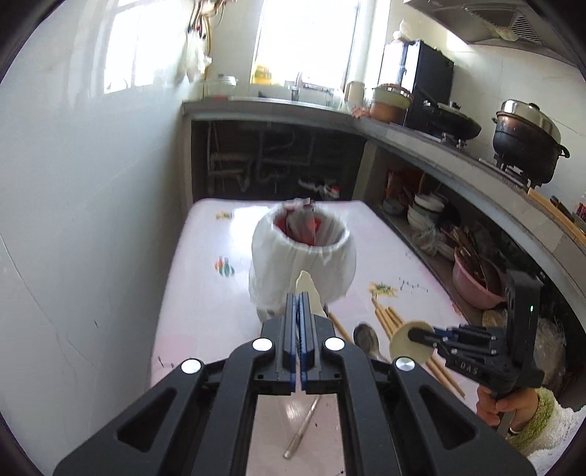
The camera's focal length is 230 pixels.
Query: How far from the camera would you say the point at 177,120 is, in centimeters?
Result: approx. 87.5 centimeters
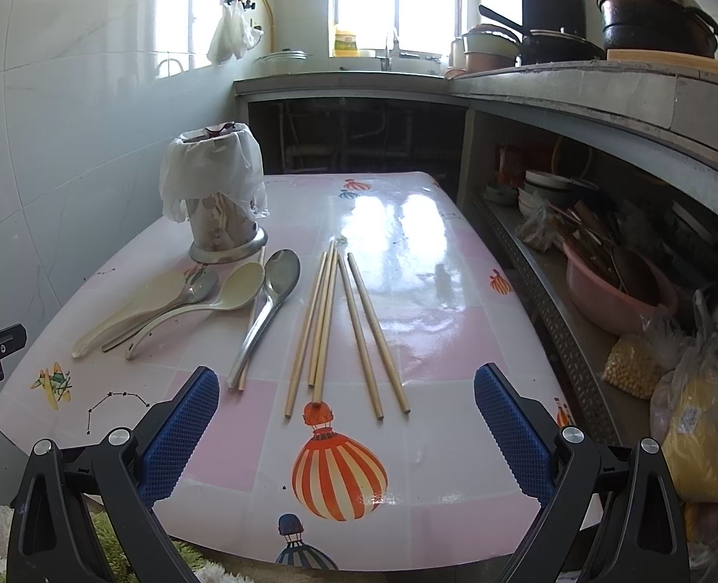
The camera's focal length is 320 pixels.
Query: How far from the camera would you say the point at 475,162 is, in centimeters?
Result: approx. 102.6 centimeters
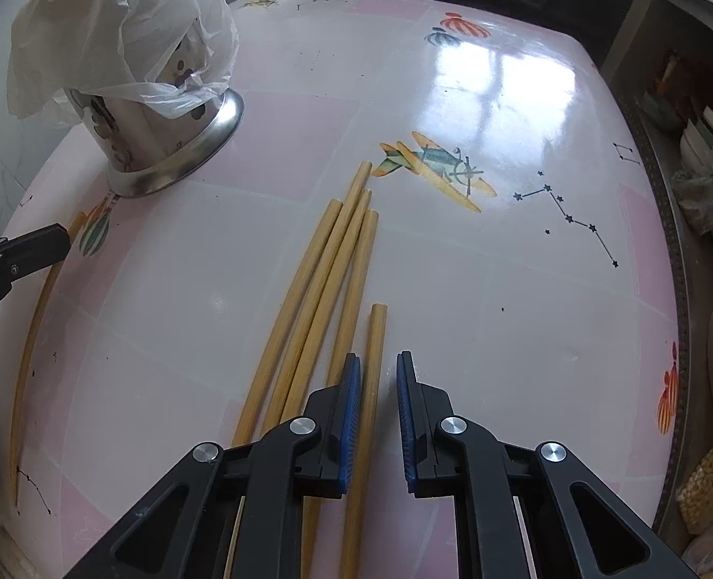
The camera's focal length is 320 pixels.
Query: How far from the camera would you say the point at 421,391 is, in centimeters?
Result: approx. 8.8 centimeters
